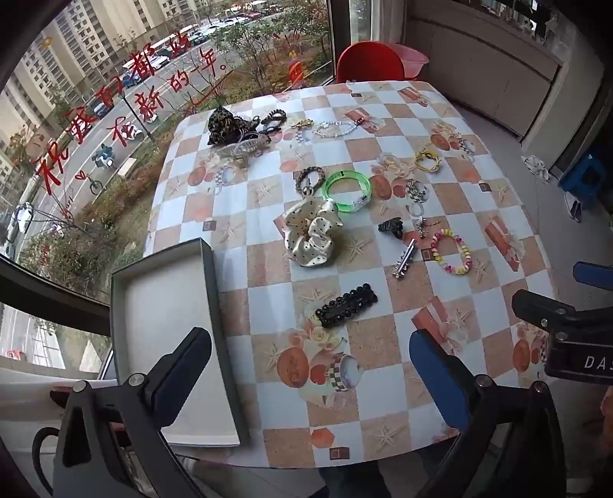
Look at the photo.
- distance from camera to the point at column 340, row 236 (millimetres): 347
- distance from camera to the point at column 251, row 110 (millimetres): 508
- distance from camera to the point at column 304, row 393 (millimetres): 272
- distance from camera to the point at column 155, row 237 (millimetres): 384
- distance from camera to the point at column 144, row 308 (millimetres): 331
- distance from camera to the point at column 128, row 364 (millimetres): 287
